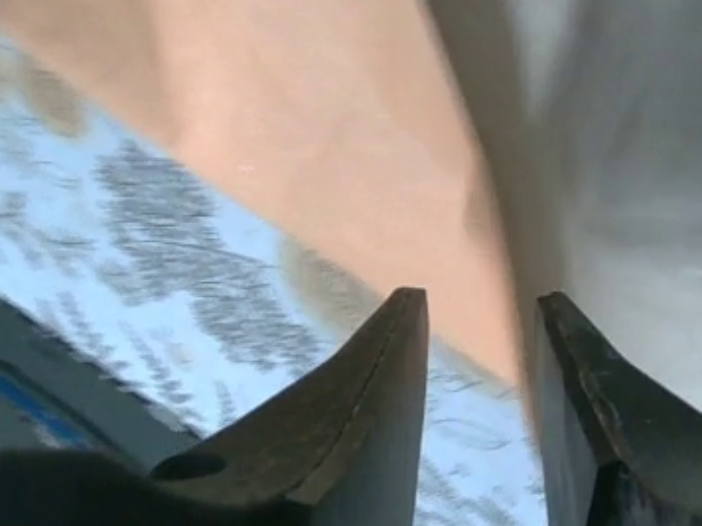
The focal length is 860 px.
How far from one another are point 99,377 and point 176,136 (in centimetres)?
15.7

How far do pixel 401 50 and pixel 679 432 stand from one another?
9.9 cm

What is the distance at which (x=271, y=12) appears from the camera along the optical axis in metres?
0.169

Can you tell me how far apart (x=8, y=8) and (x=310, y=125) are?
0.317 feet

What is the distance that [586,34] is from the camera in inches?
5.47

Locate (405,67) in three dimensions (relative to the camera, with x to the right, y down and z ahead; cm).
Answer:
(1.1, -3.7, 16.0)

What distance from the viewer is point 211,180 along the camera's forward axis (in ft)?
0.680

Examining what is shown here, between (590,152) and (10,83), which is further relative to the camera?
(10,83)

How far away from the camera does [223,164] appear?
7.93 inches

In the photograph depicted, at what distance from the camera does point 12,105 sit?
270mm

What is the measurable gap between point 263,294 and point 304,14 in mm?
96

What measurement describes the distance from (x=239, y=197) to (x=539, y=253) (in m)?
0.073

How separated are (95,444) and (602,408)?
318mm

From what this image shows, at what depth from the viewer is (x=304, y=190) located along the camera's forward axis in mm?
192

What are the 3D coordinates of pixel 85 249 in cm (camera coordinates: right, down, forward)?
(-8.3, -0.5, 28.9)

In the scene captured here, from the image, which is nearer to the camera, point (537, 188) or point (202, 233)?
point (537, 188)

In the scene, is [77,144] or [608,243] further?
[77,144]

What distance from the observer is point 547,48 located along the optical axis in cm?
14.5

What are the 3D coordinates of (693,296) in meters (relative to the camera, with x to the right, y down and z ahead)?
(0.064, 0.006, 0.154)

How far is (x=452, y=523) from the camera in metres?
0.246

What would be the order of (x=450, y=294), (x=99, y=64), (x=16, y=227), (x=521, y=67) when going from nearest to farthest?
(x=521, y=67)
(x=450, y=294)
(x=99, y=64)
(x=16, y=227)

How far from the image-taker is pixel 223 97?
0.189m

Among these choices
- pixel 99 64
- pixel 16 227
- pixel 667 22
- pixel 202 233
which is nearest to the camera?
pixel 667 22
